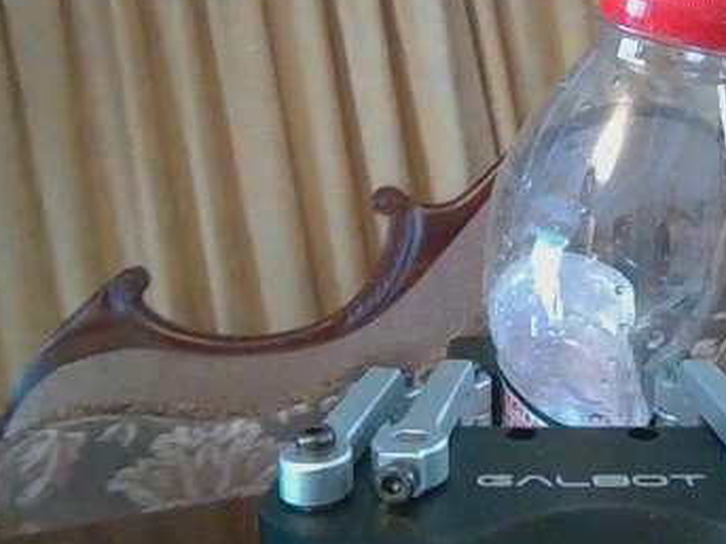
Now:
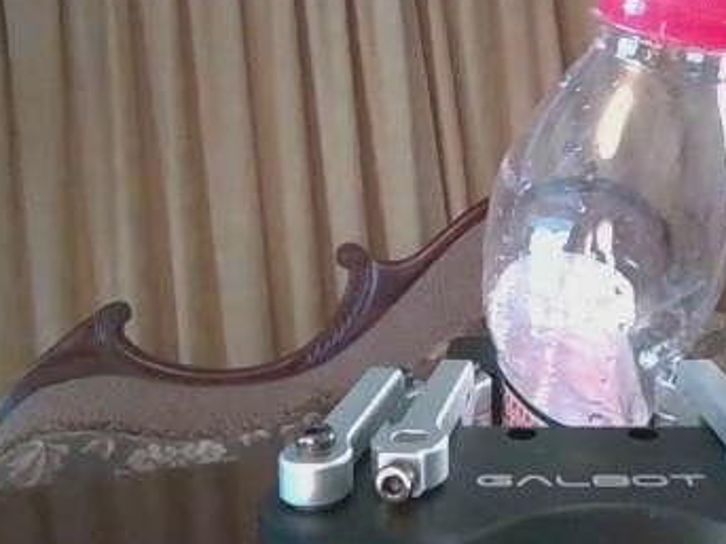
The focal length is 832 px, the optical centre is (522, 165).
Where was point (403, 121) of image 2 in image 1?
[439, 47]
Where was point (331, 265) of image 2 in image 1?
[371, 212]
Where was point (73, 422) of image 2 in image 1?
[89, 405]
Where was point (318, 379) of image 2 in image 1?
[361, 343]
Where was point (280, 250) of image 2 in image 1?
[314, 199]
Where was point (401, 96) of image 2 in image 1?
[435, 18]
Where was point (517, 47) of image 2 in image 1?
out of view
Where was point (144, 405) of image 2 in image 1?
[171, 380]
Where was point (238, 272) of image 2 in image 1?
[270, 225]
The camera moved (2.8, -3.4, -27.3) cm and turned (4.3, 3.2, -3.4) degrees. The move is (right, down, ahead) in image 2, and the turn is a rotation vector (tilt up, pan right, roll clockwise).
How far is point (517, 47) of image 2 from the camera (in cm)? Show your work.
In image 1: out of view, so can't triangulate
Depth ≈ 256.4 cm
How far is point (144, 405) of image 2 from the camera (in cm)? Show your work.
In image 1: (171, 380)
Lens distortion: small
With the camera's turn undone = (171, 380) rotated by (-4.3, -3.2, 3.4) degrees = (92, 431)
Parallax in x = 92 − 144 = -52 px
Pixels from centre = 92 − 522 = -430 px
Depth = (focal length × move right − pixels from centre × move ahead) / parallax = (832 × 2.8 − (-430) × (-27.3)) / (-52) = (2329.6 − 11739) / (-52) = -9409.4 / (-52) = 180.9 cm
